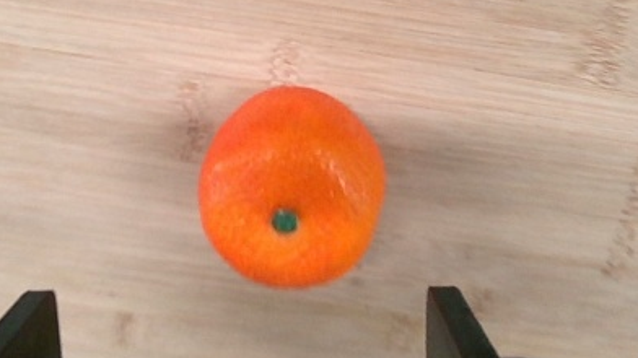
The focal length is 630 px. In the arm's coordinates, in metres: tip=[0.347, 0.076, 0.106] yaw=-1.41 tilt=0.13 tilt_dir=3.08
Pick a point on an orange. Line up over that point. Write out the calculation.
Orange: pixel (292, 173)
Where the gripper would land: (257, 250)
Gap right in the image ≈ 0.011 m
Gap up in the image ≈ 0.027 m
Image right, in the arm's axes = (cos(yaw), sin(yaw)) = (cos(-1.41), sin(-1.41)) = (0.160, -0.987)
Image up, in the arm's axes = (-sin(yaw), cos(yaw)) = (0.987, 0.160)
Move = gap right * image right + gap up * image up = 0.011 * (0.160, -0.987) + 0.027 * (0.987, 0.160) = (0.028, -0.007) m
Goal = tip + move = (0.347, 0.076) + (0.028, -0.007) = (0.375, 0.069) m
Distance to move = sqrt(0.028^2 + (-0.007)^2) = 0.029 m
Lined up already (within 0.02 m)? 0.029 >= 0.02, so no
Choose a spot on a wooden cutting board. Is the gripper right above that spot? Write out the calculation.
Wooden cutting board: pixel (537, 43)
Where the gripper would land: (257, 250)
Gap right in the image ≈ 0.108 m
Gap up in the image ≈ 0.059 m
Image right, in the arm's axes = (cos(yaw), sin(yaw)) = (cos(-1.41), sin(-1.41)) = (0.160, -0.987)
Image up, in the arm's axes = (-sin(yaw), cos(yaw)) = (0.987, 0.160)
Move = gap right * image right + gap up * image up = 0.108 * (0.160, -0.987) + 0.059 * (0.987, 0.160) = (0.076, -0.097) m
Goal = tip + move = (0.347, 0.076) + (0.076, -0.097) = (0.423, -0.021) m
Distance to move = sqrt(0.076^2 + (-0.097)^2) = 0.123 m
Lined up (within 0.02 m)? 0.123 >= 0.02, so no
